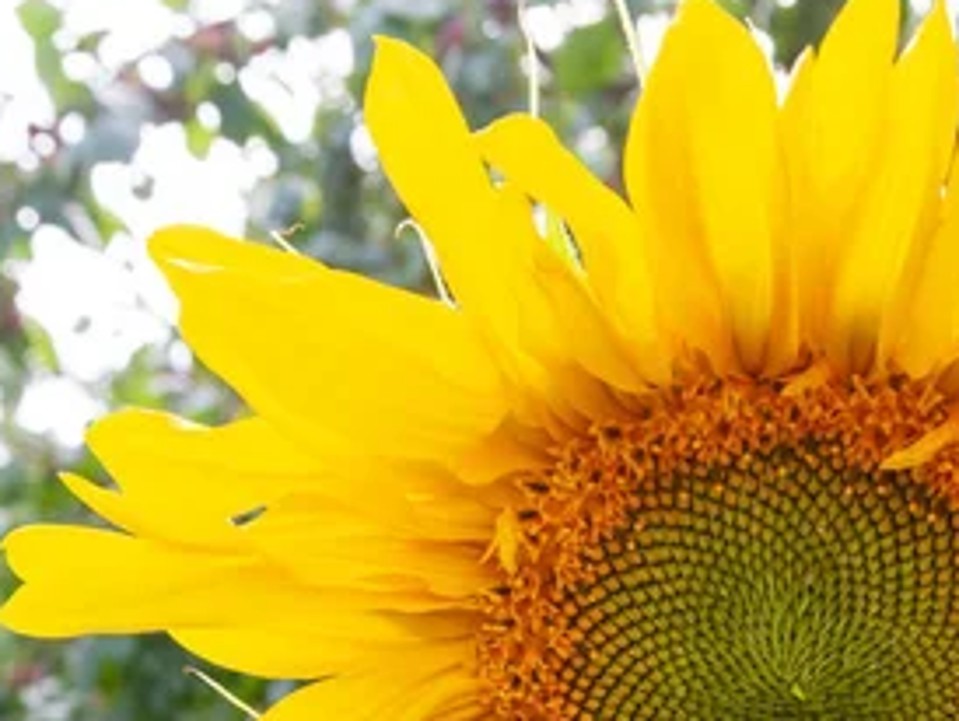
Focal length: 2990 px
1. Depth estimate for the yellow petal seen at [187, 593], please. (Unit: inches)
Looking through the camera, the yellow petal seen at [187, 593] is about 20 in away.
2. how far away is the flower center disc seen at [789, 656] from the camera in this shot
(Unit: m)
The distance between the lens and the flower center disc seen at [789, 656] is 0.55 m.
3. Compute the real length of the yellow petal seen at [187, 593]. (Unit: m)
At full length, the yellow petal seen at [187, 593] measures close to 0.07 m.
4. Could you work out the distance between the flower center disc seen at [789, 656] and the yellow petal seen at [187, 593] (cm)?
The segment joining the flower center disc seen at [789, 656] and the yellow petal seen at [187, 593] has a length of 12 cm.
